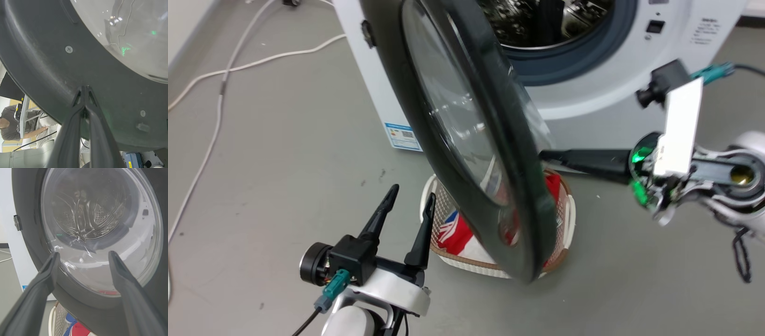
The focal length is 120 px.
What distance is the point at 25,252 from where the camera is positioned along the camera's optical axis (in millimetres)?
473

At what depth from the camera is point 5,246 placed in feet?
3.579

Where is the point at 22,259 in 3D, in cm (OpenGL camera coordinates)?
(-23.9, -2.8, -48.8)

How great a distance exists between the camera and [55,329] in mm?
434

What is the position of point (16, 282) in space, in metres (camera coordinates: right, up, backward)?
(-0.417, -0.186, -0.777)

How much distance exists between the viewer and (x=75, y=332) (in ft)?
1.418

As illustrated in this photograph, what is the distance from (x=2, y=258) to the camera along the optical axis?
3.252 feet

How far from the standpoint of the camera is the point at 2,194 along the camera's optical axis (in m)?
0.361

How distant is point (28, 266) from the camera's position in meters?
0.508

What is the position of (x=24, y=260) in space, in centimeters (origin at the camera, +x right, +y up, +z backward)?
(-23.3, -3.2, -49.2)

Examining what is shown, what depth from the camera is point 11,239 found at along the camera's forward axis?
1.439 ft

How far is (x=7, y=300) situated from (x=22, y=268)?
11.44 inches

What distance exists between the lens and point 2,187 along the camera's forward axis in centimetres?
35.1
